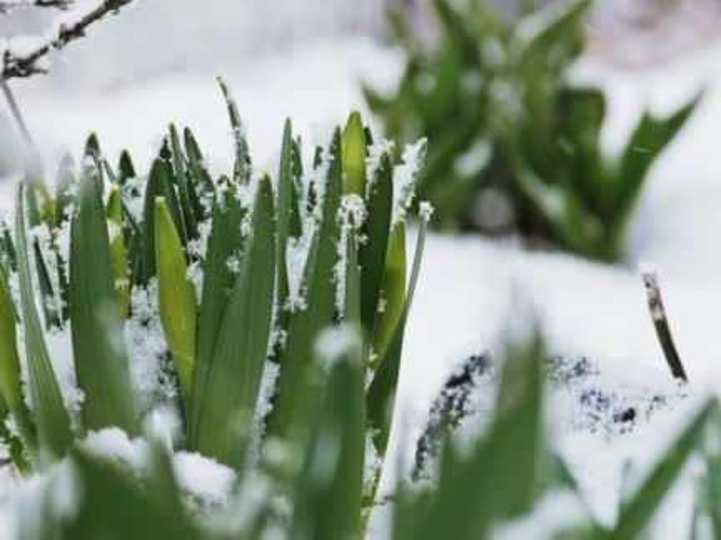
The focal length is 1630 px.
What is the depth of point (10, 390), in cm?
63.8
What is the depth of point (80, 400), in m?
0.61
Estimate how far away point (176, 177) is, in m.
0.68
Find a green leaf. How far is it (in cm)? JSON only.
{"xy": [312, 305], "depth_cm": 61.0}
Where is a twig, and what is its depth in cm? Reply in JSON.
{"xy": [663, 324], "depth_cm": 67.4}
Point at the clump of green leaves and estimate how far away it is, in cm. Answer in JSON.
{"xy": [192, 319], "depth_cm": 63.5}
